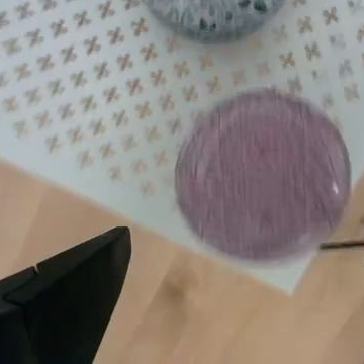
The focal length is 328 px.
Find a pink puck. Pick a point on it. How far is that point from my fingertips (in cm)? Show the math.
Where the fingertips would meet: pixel (247, 242), depth ≈ 11.0 cm
Pink puck: pixel (263, 172), depth ≈ 11.9 cm
Forward = object depth - fingertip depth = 11.9 - 11.0 = 0.9 cm
Right of the fingertips ≈ 0.7 cm
Down from the fingertips ≈ -2.4 cm
Total distance = √(forward² + right² + down²) = √(0.9² + 0.7² + (-2.4)²) = 2.7 cm
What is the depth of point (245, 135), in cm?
11.7
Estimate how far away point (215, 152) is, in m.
0.117
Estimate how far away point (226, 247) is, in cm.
12.0
